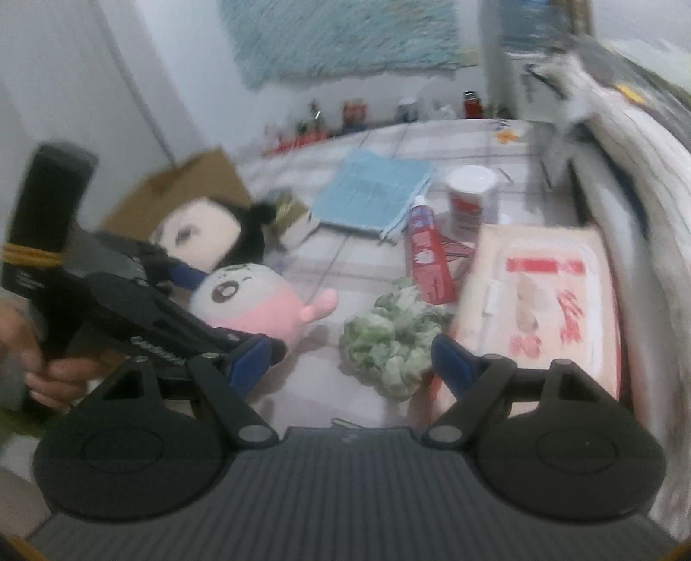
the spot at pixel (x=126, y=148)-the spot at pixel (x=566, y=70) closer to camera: The spot at pixel (x=566, y=70)
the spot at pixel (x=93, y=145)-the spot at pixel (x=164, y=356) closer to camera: The spot at pixel (x=164, y=356)
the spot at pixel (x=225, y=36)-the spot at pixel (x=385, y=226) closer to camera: The spot at pixel (x=385, y=226)
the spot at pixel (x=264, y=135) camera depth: 164.4 cm
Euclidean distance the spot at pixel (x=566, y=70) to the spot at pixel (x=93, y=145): 172.5 cm
